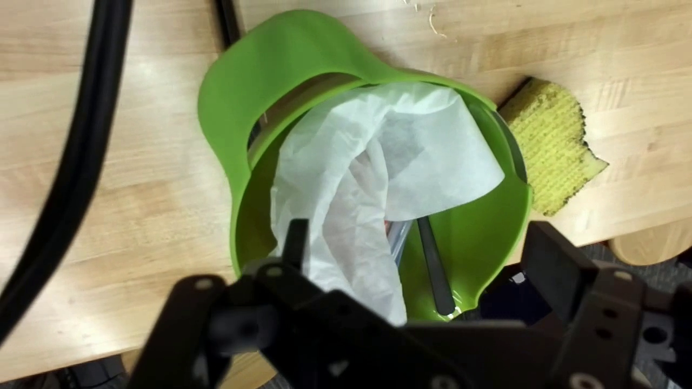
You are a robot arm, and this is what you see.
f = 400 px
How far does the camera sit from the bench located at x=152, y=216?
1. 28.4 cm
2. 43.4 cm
1.
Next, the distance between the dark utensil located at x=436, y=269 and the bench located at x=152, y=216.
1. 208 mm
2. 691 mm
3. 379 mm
1.
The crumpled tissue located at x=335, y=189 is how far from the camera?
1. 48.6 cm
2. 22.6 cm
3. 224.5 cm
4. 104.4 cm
2.
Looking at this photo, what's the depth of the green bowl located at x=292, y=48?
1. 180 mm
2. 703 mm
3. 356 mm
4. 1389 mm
1.
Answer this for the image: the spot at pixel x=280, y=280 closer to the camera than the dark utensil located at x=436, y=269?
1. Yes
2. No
1.
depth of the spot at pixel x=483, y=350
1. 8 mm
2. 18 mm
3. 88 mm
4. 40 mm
3.
